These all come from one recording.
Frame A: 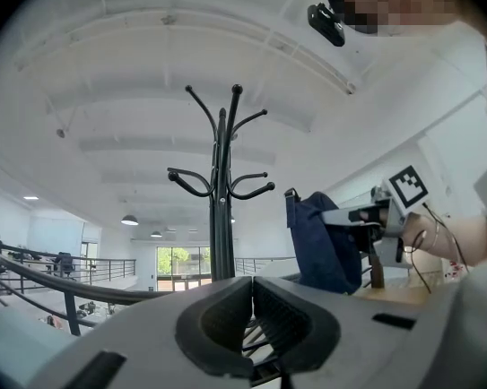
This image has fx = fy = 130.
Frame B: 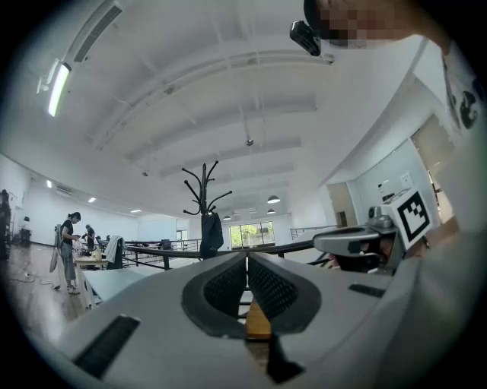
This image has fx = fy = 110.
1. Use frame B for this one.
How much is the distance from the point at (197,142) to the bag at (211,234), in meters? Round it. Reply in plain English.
Best guess: 3.3 m.
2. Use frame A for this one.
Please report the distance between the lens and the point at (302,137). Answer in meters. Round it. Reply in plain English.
It's roughly 3.2 m from the lens.
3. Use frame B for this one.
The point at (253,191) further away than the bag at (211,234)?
Yes
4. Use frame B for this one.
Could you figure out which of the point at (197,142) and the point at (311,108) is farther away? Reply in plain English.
the point at (197,142)
